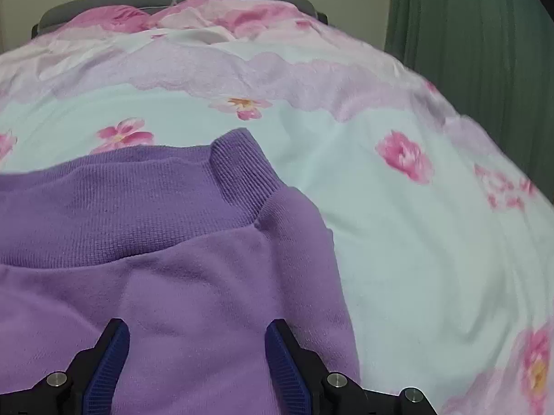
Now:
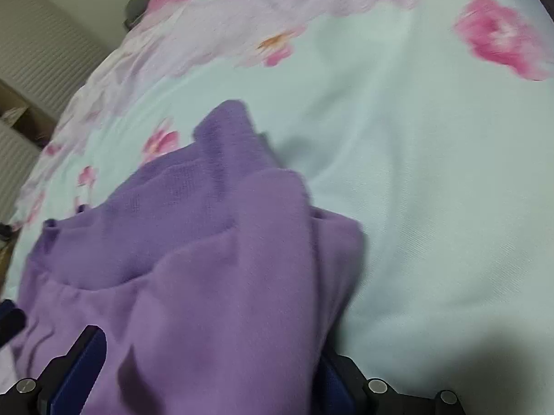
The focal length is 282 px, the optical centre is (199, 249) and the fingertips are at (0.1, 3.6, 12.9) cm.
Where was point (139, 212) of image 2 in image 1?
[136, 187]
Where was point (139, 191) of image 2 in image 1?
[134, 167]
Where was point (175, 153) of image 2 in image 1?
[171, 149]
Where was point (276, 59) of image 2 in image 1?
[247, 116]
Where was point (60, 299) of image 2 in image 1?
out of view
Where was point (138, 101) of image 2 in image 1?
[87, 93]
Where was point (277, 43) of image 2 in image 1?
[247, 104]
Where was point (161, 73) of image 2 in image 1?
[120, 79]
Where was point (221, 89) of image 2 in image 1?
[195, 118]
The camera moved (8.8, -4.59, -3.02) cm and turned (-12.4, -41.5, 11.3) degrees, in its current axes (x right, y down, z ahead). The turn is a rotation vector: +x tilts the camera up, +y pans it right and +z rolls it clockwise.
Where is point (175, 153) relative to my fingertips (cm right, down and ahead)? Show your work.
Match in image 1: (171, 149)
Lens distortion: small
Without the rotation = (171, 149) rotated by (12.4, 41.5, -11.3) degrees = (376, 26)
Shift in x = 376 - 175 = 201 px
Pixels from centre = 376 - 199 = 177 px
Depth = (focal length × move right - pixels from centre × move ahead) / shift = (282 × 8.8 - 177 × (-3.02)) / 201 = (2481.6 - (-534.54)) / 201 = 3016.14 / 201 = 15.0 cm
Right of the camera ≈ -1.4 cm
Down from the camera ≈ -5.3 cm
From the fingertips = (right, down, depth) - fingertips = (-1.4, -5.3, 15.0) - (0.1, 3.6, 12.9) = (-1.5, -8.9, 2.1) cm
Would closing now pinch that exact spot? no
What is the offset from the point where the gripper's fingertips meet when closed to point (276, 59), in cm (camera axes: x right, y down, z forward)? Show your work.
Match in image 1: (247, 116)
Lens distortion: large, but it has little effect on this depth
Without the rotation = (247, 116) rotated by (12.4, 41.5, -11.3) degrees = (524, -124)
Shift in x = 524 - 276 = 248 px
Pixels from centre = 524 - 199 = 325 px
Depth = (focal length × move right - pixels from centre × move ahead) / shift = (282 × 8.8 - 325 × (-3.02)) / 248 = (2481.6 - (-981.5)) / 248 = 3463.1 / 248 = 14.0 cm
Right of the camera ≈ 4.7 cm
Down from the camera ≈ -11.7 cm
From the fingertips = (right, down, depth) - fingertips = (4.7, -11.7, 14.0) - (0.1, 3.6, 12.9) = (4.6, -15.3, 1.1) cm
Would closing now pinch that exact spot? no
